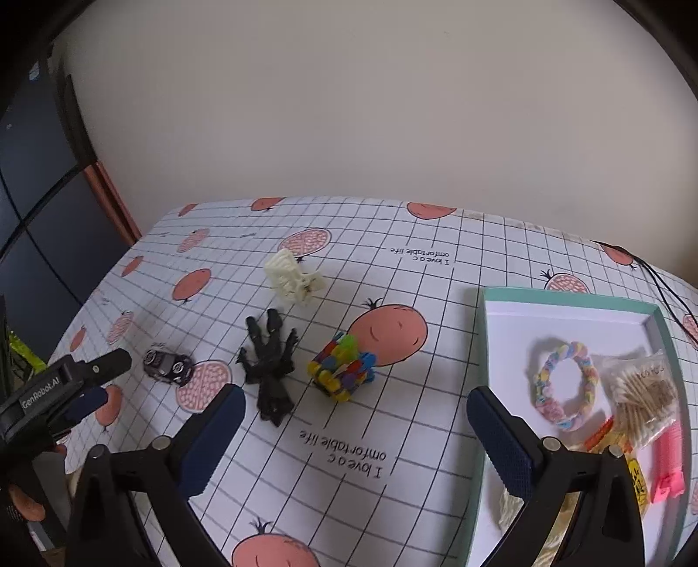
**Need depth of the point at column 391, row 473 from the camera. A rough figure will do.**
About 16 cm

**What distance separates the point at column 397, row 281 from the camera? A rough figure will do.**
About 27 cm

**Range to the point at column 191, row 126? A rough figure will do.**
About 46 cm

